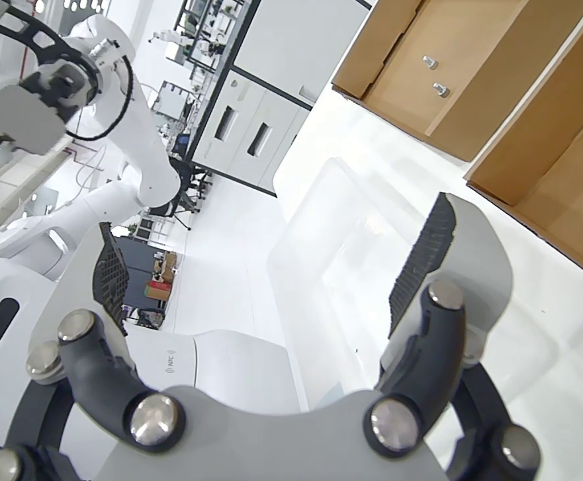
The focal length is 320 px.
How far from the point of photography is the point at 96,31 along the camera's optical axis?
0.36m

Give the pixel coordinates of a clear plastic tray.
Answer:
(348, 239)

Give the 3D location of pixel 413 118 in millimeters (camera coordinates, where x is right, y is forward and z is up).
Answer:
(173, 447, 175)

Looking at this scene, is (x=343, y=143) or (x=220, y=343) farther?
(x=343, y=143)

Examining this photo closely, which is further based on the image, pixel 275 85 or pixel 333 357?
pixel 275 85

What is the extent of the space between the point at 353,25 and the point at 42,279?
1.07 meters

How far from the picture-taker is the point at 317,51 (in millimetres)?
987

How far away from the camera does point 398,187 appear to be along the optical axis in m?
0.44

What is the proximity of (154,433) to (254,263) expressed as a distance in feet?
8.90

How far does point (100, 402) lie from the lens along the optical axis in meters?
0.06

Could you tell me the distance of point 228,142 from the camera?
1.15 m

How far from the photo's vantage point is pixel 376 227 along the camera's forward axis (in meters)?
0.45

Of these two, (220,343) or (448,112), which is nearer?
(448,112)

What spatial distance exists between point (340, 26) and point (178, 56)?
4850mm

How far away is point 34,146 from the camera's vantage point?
25.8 cm

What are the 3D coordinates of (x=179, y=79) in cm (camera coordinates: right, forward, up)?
(-197.6, 512.3, 275.8)

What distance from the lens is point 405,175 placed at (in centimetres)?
43.2

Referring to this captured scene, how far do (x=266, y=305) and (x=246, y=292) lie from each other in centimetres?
43.2
